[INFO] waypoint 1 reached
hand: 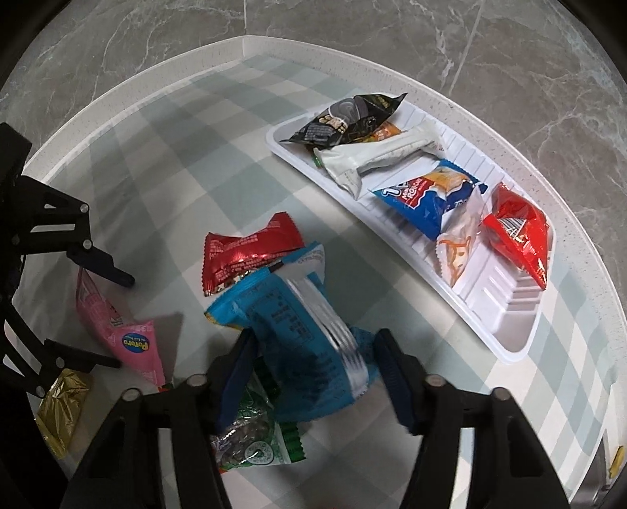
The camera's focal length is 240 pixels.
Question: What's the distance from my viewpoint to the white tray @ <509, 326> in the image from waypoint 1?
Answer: 0.138m

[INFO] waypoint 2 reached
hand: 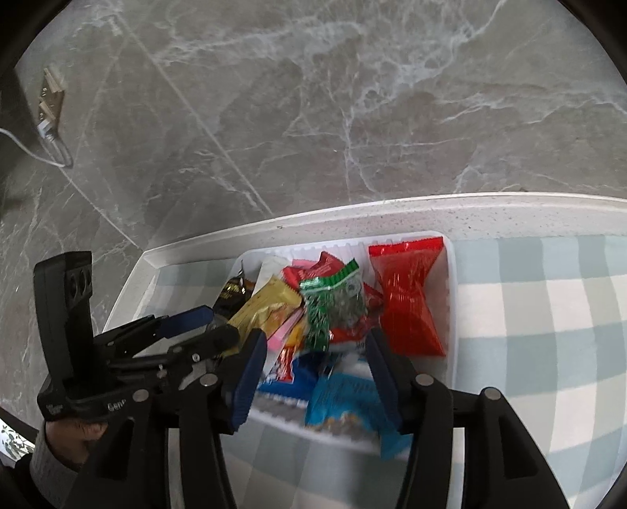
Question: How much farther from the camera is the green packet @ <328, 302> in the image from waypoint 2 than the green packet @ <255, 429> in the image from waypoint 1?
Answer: 0.090m

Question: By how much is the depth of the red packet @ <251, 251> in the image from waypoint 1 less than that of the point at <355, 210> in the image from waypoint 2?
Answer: 0.094m

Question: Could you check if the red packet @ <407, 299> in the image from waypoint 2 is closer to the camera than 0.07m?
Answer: No

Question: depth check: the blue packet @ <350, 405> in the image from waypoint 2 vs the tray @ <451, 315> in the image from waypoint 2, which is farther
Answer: The tray

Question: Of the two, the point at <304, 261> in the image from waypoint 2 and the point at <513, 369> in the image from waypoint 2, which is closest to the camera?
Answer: The point at <513, 369> in the image from waypoint 2

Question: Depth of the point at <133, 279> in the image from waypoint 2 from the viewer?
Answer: 0.490m

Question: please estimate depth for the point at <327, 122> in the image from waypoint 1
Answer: 0.178m

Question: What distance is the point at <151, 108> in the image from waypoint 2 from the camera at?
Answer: 0.186m

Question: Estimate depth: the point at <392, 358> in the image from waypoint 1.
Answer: 0.086m

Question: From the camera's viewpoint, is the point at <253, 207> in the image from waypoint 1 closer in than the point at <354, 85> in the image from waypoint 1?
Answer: Yes

